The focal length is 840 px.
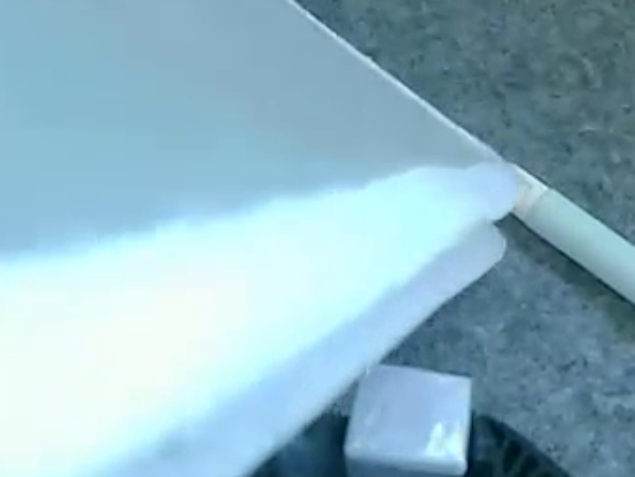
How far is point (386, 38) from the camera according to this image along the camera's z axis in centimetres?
25.3

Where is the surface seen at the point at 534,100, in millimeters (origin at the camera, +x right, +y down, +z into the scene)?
(63, -41, 245)

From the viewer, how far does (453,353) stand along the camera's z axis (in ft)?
0.69

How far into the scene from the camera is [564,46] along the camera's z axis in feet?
0.83

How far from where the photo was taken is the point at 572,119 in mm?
242

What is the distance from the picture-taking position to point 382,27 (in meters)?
0.26

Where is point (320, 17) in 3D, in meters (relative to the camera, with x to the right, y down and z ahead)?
(0.001, -0.065, 0.255)

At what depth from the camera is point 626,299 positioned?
21.7 cm

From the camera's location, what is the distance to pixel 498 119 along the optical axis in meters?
0.24

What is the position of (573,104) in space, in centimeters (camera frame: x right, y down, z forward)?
(7.5, -4.0, 24.4)

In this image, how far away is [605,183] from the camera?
0.23 m

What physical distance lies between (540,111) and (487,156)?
2.4 cm

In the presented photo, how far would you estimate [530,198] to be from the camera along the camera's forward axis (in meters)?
0.23

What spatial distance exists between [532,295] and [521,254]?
12 mm

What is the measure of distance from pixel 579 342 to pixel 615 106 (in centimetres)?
7.7
